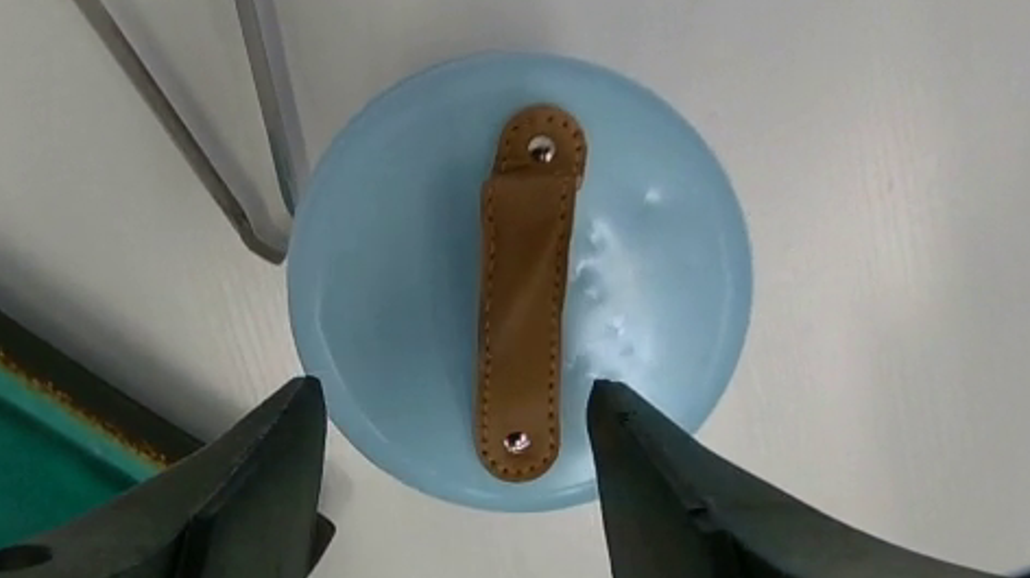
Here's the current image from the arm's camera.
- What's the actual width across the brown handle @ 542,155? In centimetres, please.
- Something like 1.8 cm.
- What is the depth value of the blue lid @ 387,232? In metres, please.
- I'd say 0.190 m.
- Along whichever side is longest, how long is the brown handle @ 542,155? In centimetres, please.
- I'd say 8.2 cm.
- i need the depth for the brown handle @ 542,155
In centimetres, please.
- 18.0 cm, roughly.
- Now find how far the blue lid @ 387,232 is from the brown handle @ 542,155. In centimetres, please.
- roughly 3.9 cm
